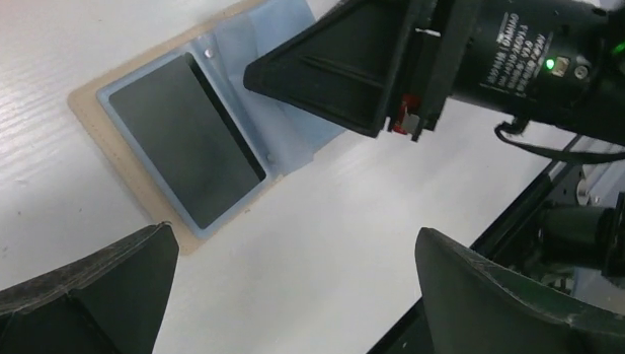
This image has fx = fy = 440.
Q: Where along the depth axis is the point at (82, 183), counting from the camera? Use a full sentence.
A: In this image, the depth of the point at (82, 183) is roughly 8.6 inches.
Q: Depth reading at the point at (300, 118)? Use a full sentence.
A: Judging by eye, the point at (300, 118) is 11.2 inches from the camera.
Q: I'd like the distance from the camera to the point at (412, 181). Use a full sentence.
A: The distance between the lens and the point at (412, 181) is 13.9 inches.
Q: The point at (377, 282) is how far from the camera? Use a full sentence.
A: The point at (377, 282) sits 13.0 inches from the camera.
